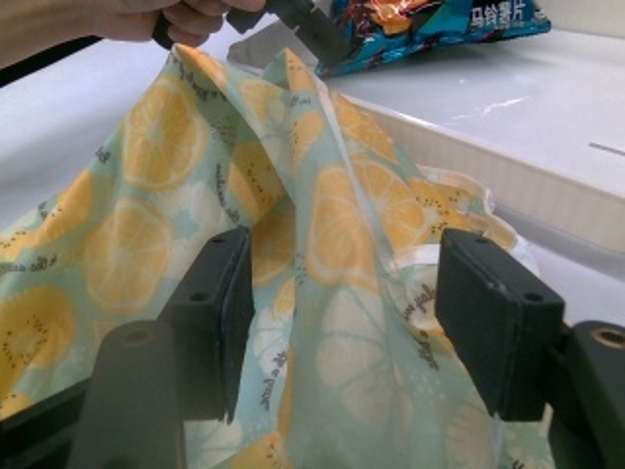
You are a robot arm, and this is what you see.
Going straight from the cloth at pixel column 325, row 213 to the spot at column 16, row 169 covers 344mm.
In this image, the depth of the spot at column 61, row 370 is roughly 169mm.
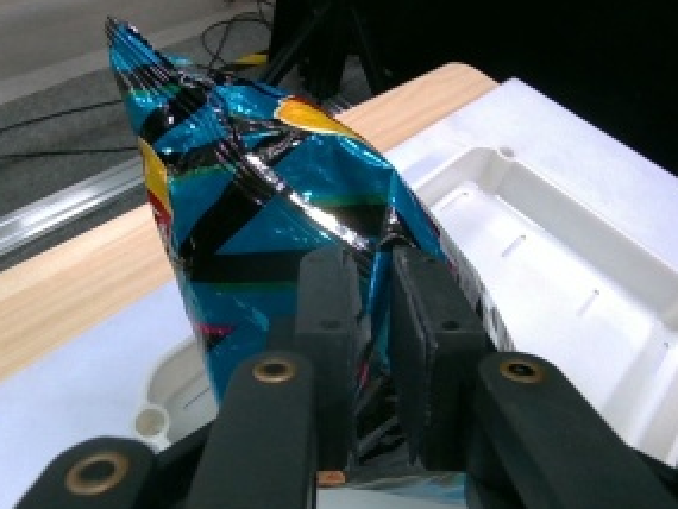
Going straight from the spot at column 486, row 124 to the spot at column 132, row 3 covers 1432mm.
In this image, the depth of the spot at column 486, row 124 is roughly 483mm.
